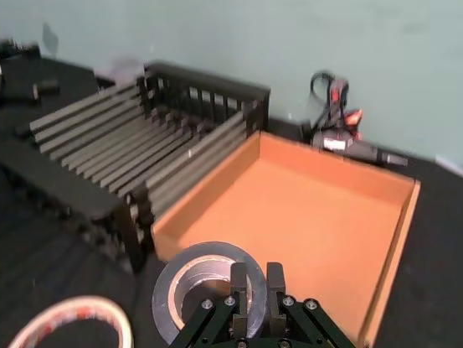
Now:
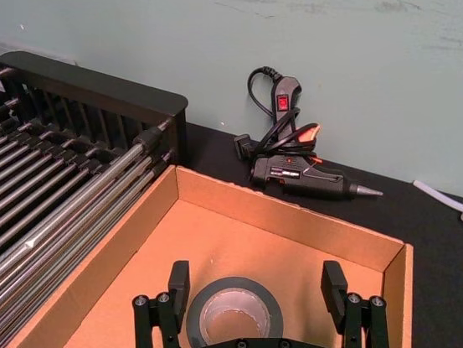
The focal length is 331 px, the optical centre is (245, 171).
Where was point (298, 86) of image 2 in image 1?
[347, 84]
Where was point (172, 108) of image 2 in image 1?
[261, 94]
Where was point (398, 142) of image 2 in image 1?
[422, 126]
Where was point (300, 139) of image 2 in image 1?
[347, 122]
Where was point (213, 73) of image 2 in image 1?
[286, 76]
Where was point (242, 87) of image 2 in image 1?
[306, 88]
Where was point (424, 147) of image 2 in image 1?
[442, 129]
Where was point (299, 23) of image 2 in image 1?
[349, 40]
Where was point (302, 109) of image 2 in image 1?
[349, 101]
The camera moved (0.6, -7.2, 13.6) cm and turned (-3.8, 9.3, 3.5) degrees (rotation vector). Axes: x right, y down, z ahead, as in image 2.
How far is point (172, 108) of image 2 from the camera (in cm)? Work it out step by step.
Same point in image 1: (261, 94)
Lens distortion: small
Without the rotation = (261, 94) rotated by (3.8, -9.3, -3.5) degrees = (201, 71)
Shift in y = 71 - 108 = -37 px
Pixels from centre = 71 - 171 = -100 px
Depth = (focal length * move down - pixels from centre * move ahead) / shift = (331 * (-7.2) - (-100) * 13.6) / (-37) = (-2383.2 - (-1360)) / (-37) = -1023.2 / (-37) = 27.7 cm
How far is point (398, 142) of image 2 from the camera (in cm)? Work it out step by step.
Same point in image 1: (422, 126)
Lens distortion: small
Without the rotation = (422, 126) rotated by (3.8, -9.3, -3.5) degrees = (356, 99)
Shift in y = 99 - 142 = -43 px
Pixels from centre = 99 - 171 = -72 px
Depth = (focal length * move down - pixels from centre * move ahead) / shift = (331 * (-7.2) - (-72) * 13.6) / (-43) = (-2383.2 - (-979.2)) / (-43) = -1404 / (-43) = 32.7 cm
